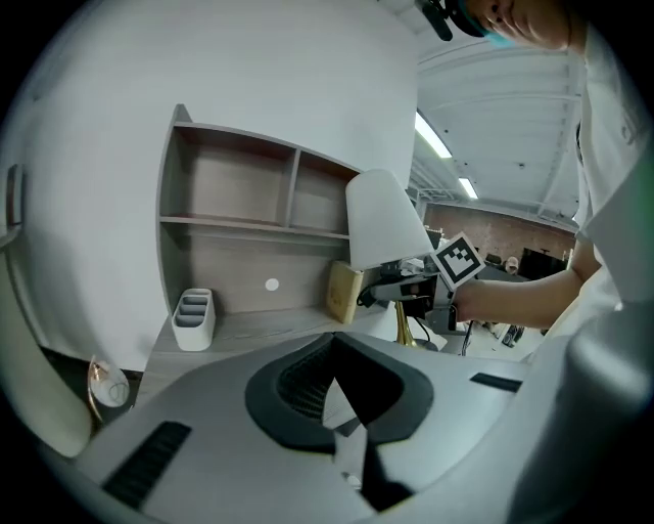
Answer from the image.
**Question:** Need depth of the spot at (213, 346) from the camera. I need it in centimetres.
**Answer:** 34.4 centimetres

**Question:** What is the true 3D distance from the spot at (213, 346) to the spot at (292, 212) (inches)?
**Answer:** 19.2 inches

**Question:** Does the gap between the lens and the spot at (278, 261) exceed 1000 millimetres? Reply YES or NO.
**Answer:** NO

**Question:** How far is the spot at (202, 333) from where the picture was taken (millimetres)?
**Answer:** 319 millimetres

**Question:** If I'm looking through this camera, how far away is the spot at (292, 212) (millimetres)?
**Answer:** 512 millimetres

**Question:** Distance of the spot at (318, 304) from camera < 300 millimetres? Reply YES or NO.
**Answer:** NO

